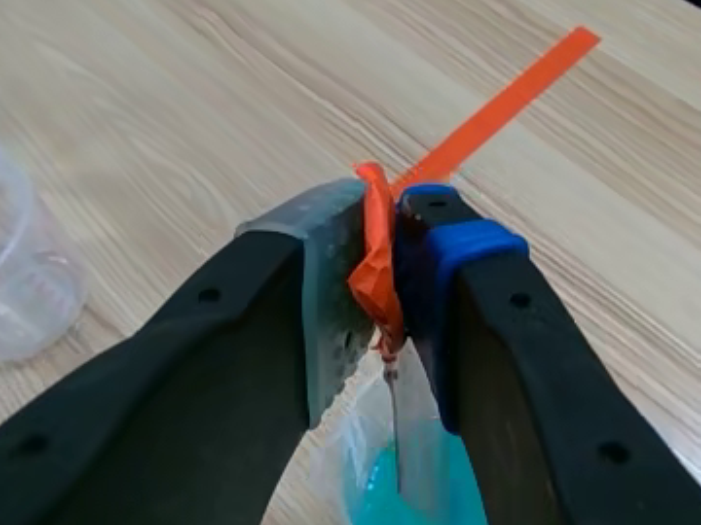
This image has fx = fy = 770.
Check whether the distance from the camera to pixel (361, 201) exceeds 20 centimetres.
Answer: Nope.
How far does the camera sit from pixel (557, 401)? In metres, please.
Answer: 0.072 metres.
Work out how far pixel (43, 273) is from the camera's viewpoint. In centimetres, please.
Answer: 39.8 centimetres.
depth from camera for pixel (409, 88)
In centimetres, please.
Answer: 48.4 centimetres.
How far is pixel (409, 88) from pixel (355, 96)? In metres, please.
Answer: 0.035 metres.
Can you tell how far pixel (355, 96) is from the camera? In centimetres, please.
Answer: 48.9 centimetres.
